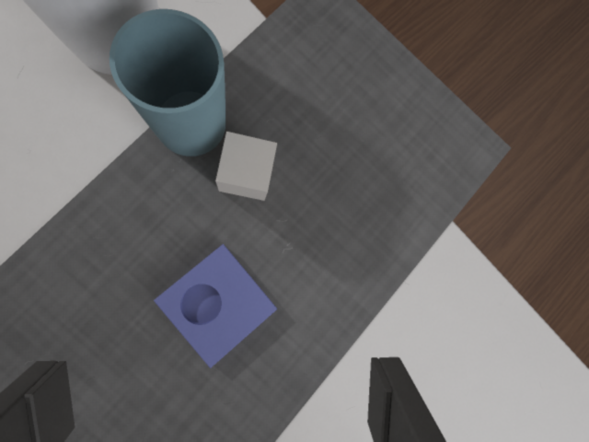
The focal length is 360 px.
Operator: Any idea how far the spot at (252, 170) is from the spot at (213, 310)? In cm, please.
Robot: 10.7 centimetres
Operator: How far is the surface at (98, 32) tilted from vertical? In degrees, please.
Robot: 3°
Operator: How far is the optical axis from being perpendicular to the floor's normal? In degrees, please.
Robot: 80°
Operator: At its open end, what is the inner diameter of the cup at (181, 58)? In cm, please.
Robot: 5.4 centimetres
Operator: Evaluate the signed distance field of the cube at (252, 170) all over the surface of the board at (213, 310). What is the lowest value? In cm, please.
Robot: 4.0 centimetres
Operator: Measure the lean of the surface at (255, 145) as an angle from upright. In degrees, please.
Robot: 90°
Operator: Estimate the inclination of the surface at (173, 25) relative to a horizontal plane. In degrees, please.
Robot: 89°
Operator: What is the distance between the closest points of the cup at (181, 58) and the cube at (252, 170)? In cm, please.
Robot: 0.7 centimetres
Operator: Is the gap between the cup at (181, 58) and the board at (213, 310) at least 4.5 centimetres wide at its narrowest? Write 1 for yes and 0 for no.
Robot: 1
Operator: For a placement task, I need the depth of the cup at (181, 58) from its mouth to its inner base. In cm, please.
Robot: 8.7 centimetres
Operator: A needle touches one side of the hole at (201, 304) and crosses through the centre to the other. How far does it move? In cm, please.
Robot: 2.9 centimetres
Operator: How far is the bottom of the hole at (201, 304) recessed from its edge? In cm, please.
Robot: 0.8 centimetres
